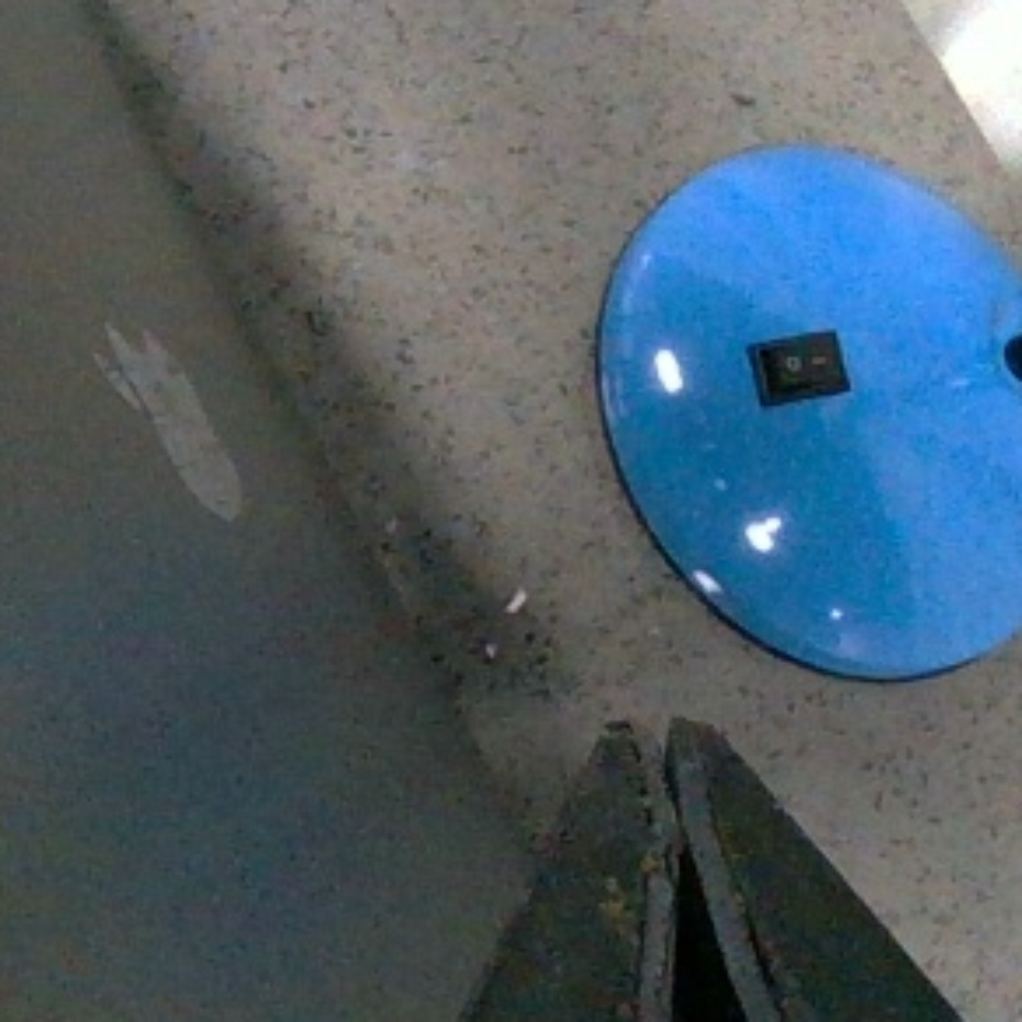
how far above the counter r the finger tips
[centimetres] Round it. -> ~18 cm
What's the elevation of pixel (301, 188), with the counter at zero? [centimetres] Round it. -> ~0 cm
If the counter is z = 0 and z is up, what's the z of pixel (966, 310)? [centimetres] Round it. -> ~3 cm
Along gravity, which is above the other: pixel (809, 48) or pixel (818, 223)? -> Pixel (818, 223)
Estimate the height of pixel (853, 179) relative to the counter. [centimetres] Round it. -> ~2 cm
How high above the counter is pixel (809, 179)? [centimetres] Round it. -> ~2 cm
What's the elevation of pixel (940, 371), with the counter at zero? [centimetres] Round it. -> ~3 cm
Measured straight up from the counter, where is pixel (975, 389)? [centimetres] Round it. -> ~3 cm
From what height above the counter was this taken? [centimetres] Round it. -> ~27 cm
